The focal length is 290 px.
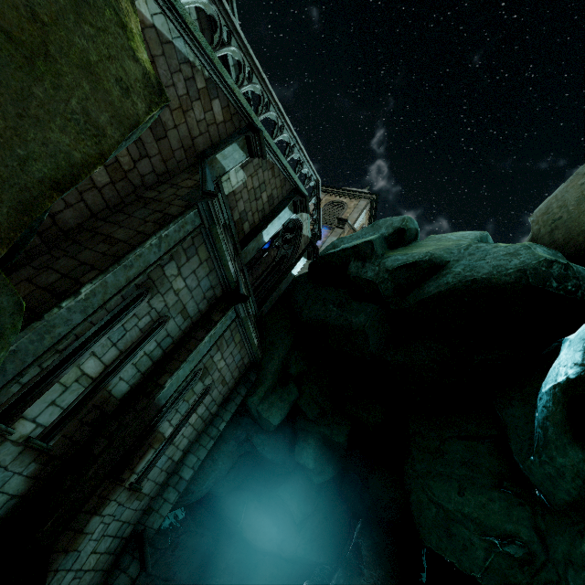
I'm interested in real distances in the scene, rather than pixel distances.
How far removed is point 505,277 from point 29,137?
8809 millimetres

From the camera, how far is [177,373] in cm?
685

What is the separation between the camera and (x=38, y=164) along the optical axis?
1.24 m

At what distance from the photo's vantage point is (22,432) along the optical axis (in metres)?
4.78

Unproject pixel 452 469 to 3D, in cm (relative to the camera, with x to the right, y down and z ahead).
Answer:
(482, 534, 884)

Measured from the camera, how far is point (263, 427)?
11125 mm

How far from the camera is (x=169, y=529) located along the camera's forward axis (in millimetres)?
11281

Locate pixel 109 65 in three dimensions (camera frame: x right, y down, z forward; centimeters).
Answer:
(-104, -129, 166)

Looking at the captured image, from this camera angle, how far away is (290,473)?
542 inches

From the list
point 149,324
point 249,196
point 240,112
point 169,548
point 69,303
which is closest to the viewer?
point 69,303

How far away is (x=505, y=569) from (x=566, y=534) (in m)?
1.80

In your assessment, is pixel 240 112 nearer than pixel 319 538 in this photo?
Yes

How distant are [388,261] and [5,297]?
933 centimetres

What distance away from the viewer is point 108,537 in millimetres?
7211

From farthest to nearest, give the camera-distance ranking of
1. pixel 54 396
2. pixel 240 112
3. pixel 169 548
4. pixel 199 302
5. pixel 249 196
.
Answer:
pixel 169 548 → pixel 249 196 → pixel 240 112 → pixel 199 302 → pixel 54 396

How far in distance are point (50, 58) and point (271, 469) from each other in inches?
620

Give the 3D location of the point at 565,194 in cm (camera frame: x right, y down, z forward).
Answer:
(763, -275, 818)

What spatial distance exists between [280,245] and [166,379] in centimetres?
772

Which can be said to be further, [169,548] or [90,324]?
[169,548]

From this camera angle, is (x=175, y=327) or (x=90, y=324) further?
(x=175, y=327)

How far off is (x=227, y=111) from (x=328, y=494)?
646 inches

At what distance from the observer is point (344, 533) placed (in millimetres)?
14516

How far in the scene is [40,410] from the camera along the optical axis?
4.93m
